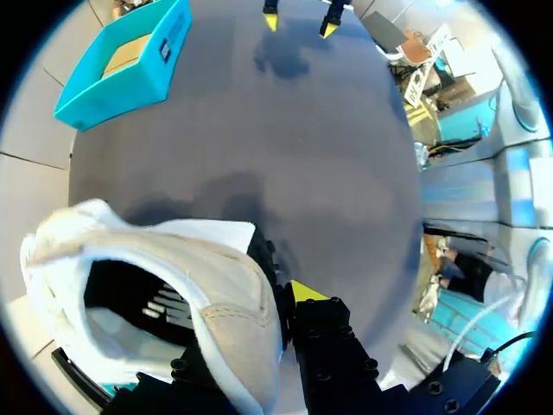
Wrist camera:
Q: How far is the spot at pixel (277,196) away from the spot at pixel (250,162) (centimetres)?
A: 8.1
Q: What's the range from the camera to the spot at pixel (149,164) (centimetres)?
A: 28.8
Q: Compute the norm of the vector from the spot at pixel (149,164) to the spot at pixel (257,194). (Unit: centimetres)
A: 22.8
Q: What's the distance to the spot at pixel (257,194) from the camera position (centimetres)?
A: 32.3
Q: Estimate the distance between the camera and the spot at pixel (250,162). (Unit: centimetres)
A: 32.0
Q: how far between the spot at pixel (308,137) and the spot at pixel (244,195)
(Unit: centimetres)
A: 17.1
